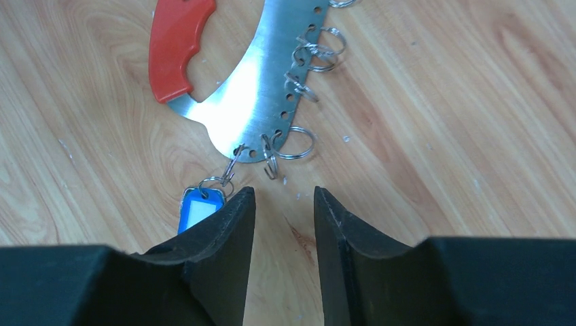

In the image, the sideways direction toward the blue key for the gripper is left.
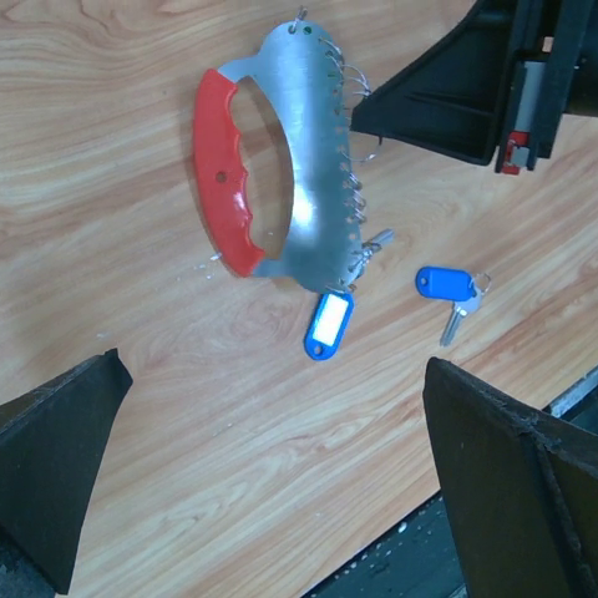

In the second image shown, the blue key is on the right.
